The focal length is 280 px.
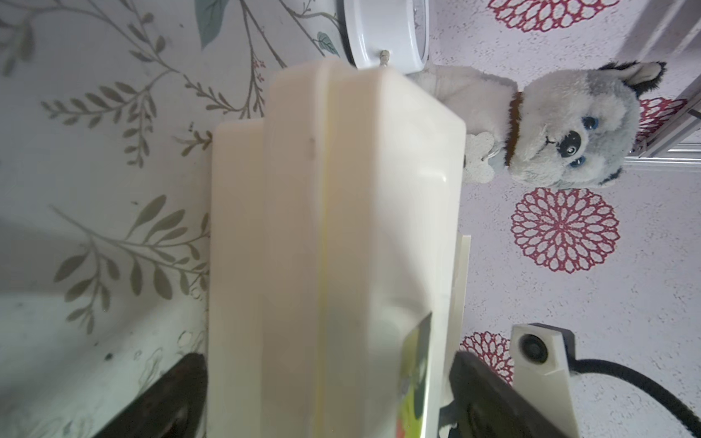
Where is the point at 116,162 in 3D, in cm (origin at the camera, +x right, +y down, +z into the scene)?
(-7.9, -1.8, 8.9)

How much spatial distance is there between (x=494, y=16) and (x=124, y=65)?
50.1cm

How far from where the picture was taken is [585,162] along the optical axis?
10.77 inches

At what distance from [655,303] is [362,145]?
2.752 feet

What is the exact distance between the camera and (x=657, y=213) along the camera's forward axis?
62.9 cm

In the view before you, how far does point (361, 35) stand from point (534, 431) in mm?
216

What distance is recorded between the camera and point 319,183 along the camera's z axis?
68 mm

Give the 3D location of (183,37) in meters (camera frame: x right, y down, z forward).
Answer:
(-0.066, -0.067, 0.103)

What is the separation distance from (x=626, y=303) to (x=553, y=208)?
0.732 feet

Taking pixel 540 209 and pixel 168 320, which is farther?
pixel 540 209

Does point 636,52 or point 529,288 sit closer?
point 636,52

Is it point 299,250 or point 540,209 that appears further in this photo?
point 540,209

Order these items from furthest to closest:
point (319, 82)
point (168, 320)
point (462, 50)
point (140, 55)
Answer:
point (462, 50) → point (168, 320) → point (140, 55) → point (319, 82)

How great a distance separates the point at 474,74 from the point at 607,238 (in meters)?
0.57

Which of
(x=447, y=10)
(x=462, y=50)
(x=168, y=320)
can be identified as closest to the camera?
(x=168, y=320)

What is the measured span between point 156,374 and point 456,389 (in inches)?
4.45

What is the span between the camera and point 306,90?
0.216ft

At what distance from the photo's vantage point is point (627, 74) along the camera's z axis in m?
0.27

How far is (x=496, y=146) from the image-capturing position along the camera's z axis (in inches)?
11.63

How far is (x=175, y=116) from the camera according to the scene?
104 millimetres

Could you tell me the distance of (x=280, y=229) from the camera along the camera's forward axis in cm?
7.4

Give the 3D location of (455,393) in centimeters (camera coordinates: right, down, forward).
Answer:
(3.2, 5.1, 9.1)

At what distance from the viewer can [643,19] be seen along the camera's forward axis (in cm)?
38.9
